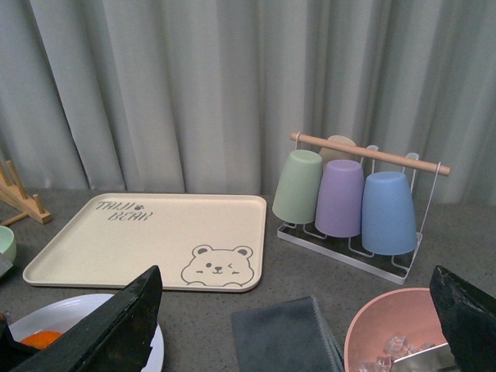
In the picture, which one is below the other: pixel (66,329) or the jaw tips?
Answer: pixel (66,329)
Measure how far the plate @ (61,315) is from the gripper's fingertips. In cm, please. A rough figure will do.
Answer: 44
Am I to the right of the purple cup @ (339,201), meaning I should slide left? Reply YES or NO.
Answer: NO
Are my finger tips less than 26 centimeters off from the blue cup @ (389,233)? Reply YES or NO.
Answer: NO
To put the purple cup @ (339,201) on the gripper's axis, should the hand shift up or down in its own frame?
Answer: down
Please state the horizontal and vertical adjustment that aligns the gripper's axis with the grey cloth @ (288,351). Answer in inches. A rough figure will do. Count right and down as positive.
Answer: [1, 11]
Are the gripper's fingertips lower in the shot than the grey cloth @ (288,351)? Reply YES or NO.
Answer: NO
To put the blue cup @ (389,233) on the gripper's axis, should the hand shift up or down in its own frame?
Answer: down
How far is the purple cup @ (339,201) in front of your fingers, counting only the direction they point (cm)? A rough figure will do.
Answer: 35
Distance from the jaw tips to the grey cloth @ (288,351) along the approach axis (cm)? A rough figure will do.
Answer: 17
